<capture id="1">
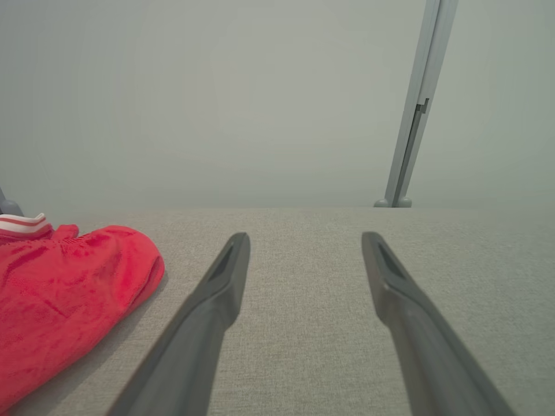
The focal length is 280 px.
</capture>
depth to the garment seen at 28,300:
19.6 cm
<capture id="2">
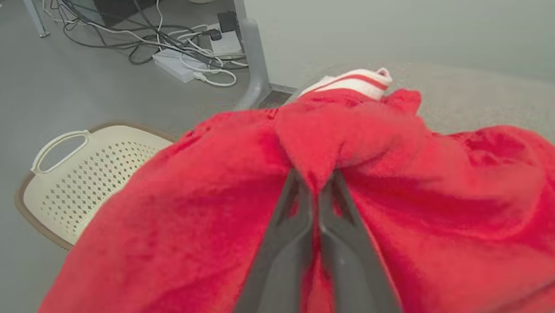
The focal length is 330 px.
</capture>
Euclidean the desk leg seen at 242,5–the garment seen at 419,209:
69.8 cm
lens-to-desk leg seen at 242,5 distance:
71.7 cm
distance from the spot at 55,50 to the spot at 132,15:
30.6 cm
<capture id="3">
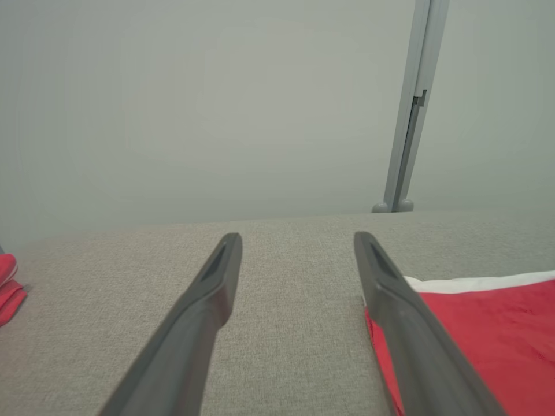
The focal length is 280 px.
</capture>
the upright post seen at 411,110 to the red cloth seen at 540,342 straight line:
55.1 cm
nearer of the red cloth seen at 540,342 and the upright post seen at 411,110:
the red cloth
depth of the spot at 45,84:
55.5 cm
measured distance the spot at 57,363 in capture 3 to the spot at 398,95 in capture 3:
66.3 cm
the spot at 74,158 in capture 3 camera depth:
62.2 cm
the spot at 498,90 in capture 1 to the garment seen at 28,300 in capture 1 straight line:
88.3 cm
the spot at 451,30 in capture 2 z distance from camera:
53.5 cm
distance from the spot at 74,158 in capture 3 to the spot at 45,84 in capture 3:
14.3 cm
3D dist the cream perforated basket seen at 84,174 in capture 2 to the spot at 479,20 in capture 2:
74.8 cm
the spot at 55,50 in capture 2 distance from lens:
123.9 cm
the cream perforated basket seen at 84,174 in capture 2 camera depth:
66.4 cm
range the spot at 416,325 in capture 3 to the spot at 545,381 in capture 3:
18.1 cm
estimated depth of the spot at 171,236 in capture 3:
37.0 cm
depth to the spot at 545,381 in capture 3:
15.2 cm
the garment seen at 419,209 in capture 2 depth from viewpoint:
12.2 cm
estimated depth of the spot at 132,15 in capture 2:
137.1 cm
